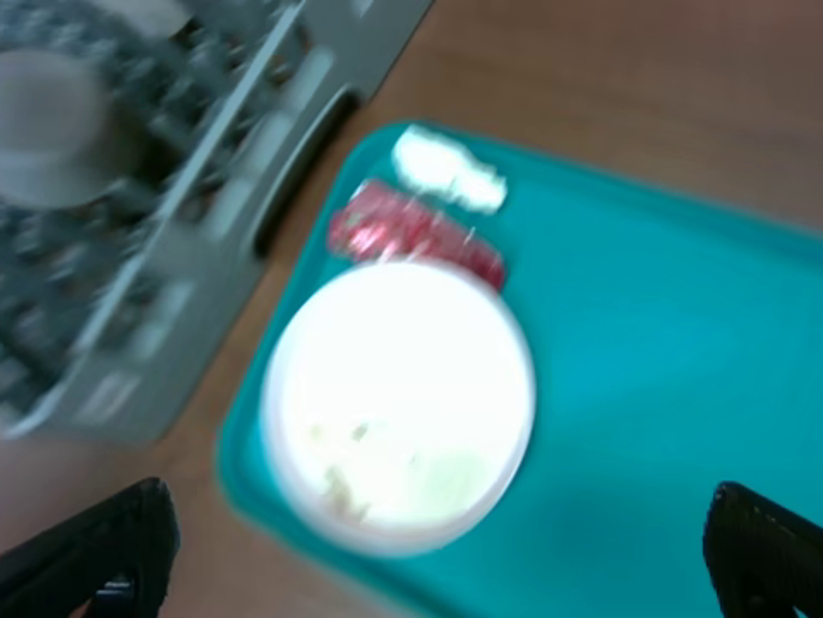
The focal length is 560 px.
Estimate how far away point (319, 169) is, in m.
0.443
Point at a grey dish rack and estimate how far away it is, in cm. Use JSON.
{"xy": [67, 308], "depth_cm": 41.5}
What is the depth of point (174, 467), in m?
0.421
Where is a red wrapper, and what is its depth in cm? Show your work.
Location: (386, 225)
Opposite edges: (341, 211), (503, 278)
Span in the image = √((503 − 341)² + (278 − 211)²) = 175 px
Actual span ≈ 12.8 cm
Depth = focal length × actual span ÷ span in the image = 560 × 12.8 ÷ 175 = 41.0 cm
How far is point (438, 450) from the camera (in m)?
0.359
